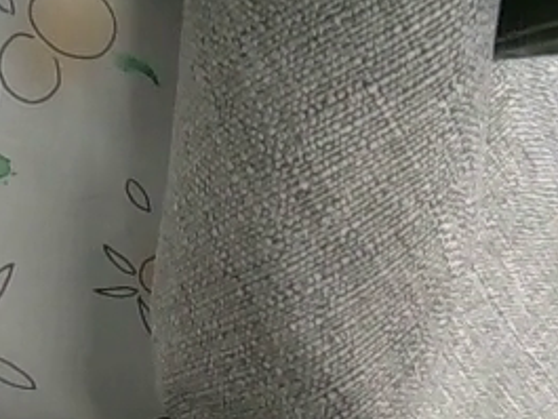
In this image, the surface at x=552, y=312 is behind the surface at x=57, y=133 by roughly 4.7cm.
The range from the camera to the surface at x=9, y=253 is 13.0cm.
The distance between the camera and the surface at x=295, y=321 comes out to 11.9cm.
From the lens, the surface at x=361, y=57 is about 11.4cm away.
